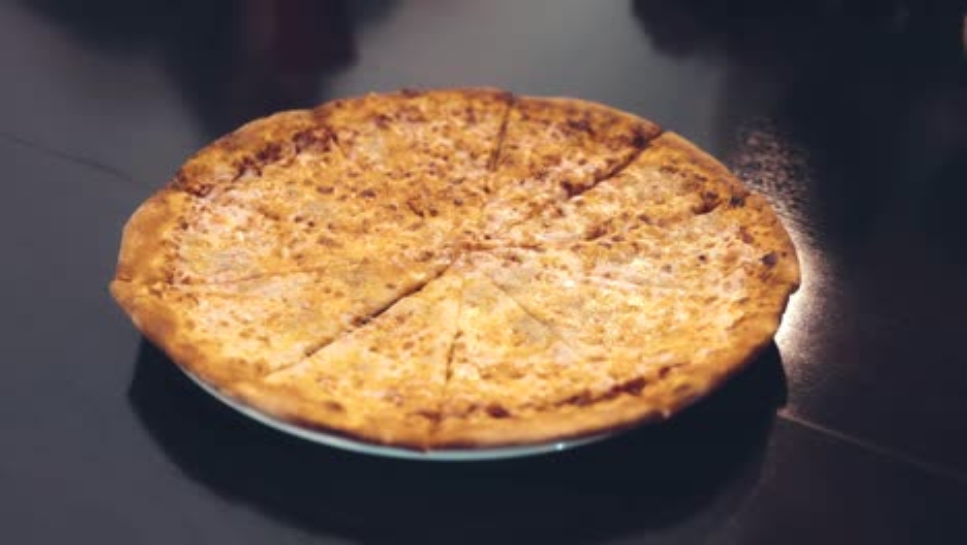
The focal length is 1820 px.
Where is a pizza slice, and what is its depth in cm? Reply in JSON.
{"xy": [261, 314], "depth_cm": 85.0}
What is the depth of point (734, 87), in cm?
110.8
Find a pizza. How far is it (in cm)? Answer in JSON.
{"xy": [457, 269], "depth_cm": 90.6}
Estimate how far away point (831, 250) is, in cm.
93.4
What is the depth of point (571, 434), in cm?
75.4
